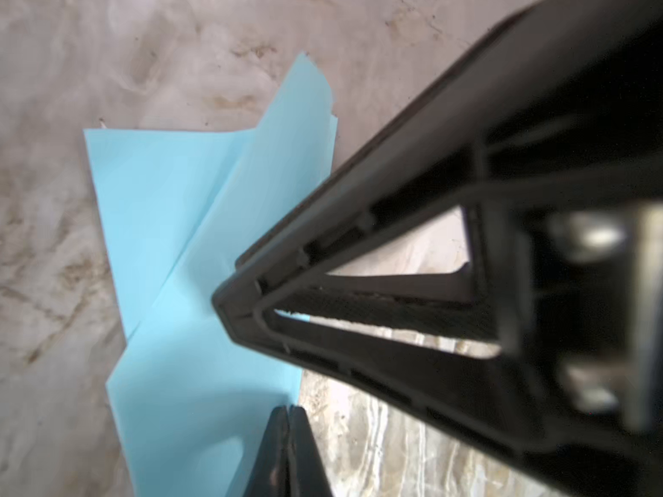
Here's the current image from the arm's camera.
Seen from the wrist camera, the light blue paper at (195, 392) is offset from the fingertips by 2.9 cm left.
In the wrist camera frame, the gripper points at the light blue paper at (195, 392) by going up.
